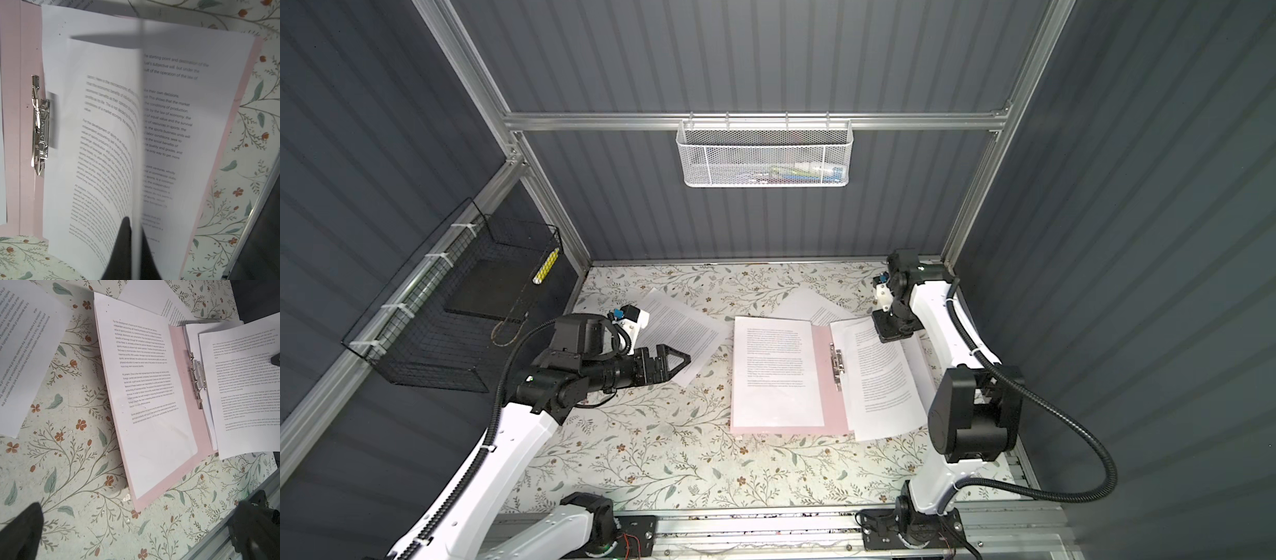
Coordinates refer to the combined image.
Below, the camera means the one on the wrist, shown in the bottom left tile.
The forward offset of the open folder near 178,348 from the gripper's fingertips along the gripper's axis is 41.7 centimeters.
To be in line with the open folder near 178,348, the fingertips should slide 10.6 centimeters to the right.
